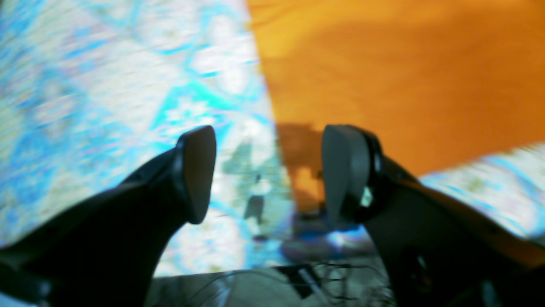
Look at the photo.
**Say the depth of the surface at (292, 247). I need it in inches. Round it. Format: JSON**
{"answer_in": 9}

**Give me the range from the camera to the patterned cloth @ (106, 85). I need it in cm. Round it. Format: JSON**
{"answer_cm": 28}

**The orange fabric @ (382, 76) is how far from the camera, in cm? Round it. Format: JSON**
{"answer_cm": 21}

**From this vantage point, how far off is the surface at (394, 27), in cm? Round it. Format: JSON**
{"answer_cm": 21}

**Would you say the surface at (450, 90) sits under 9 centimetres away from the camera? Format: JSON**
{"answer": false}

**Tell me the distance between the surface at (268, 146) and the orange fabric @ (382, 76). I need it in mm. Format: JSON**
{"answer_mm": 123}

